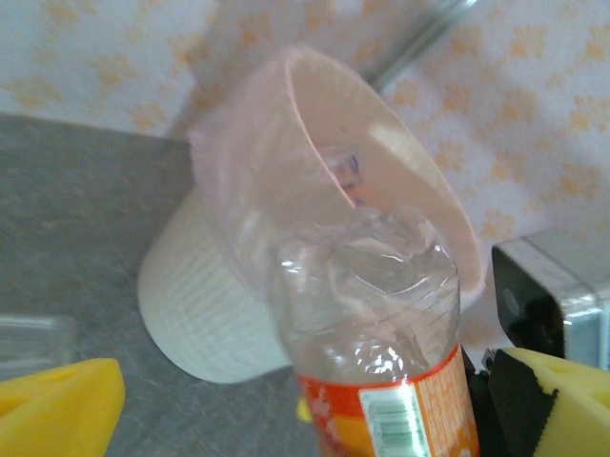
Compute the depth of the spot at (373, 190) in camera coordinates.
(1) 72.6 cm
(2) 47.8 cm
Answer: 2
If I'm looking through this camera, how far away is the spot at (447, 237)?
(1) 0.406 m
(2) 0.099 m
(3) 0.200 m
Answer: 1
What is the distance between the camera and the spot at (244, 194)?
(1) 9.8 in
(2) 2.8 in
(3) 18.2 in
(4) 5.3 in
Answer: 1
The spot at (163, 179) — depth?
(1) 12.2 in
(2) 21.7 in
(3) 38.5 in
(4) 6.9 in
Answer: 2
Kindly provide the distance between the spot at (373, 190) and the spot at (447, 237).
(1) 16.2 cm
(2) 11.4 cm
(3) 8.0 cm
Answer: 2
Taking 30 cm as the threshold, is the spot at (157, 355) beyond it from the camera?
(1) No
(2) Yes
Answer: 2
